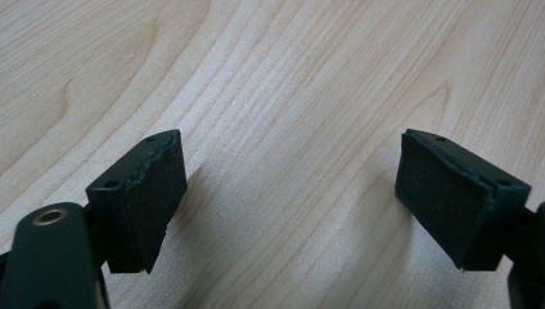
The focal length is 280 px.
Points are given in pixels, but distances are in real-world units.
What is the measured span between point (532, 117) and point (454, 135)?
0.036m

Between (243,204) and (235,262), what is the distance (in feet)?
0.065

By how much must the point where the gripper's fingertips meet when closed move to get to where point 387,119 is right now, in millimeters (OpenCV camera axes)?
(38, -17, 4)

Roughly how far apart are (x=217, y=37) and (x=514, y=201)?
126mm

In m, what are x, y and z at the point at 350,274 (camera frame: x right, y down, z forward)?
(0.025, 0.039, 0.091)

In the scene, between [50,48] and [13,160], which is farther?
[50,48]

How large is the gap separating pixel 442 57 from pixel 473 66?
14mm

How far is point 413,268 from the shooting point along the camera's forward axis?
92 mm

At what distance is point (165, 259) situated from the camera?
94mm

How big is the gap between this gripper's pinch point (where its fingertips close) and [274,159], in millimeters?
10

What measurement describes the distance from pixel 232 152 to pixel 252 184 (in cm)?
1.6

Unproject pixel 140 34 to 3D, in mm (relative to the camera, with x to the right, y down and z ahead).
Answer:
(-64, -58, 134)

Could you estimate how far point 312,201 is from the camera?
0.101 meters

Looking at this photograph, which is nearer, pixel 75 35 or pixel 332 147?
pixel 332 147

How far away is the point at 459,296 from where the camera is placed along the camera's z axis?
8.8 centimetres

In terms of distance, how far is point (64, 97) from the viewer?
120 millimetres

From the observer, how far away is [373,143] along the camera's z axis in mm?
111

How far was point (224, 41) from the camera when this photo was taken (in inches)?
5.21

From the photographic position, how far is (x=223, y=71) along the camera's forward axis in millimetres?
125

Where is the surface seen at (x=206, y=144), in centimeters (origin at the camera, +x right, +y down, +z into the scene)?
(-2.6, -0.4, 11.1)

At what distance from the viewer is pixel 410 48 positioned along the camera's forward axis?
0.430ft

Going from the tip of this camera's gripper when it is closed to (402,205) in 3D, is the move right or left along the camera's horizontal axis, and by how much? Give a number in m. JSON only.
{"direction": "right", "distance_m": 0.037}

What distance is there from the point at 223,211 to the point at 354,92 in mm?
74

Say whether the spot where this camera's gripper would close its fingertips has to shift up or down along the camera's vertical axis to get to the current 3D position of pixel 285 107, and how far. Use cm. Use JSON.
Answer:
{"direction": "up", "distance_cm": 2.2}
